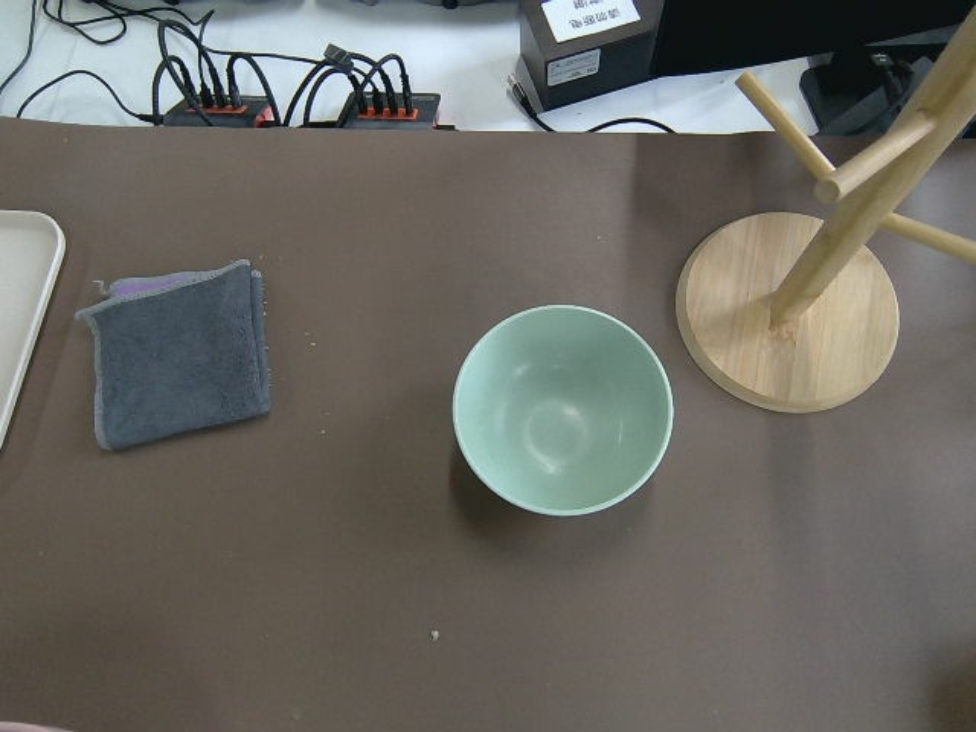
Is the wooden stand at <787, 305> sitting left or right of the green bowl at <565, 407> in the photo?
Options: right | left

right

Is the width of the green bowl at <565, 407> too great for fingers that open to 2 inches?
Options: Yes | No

Yes

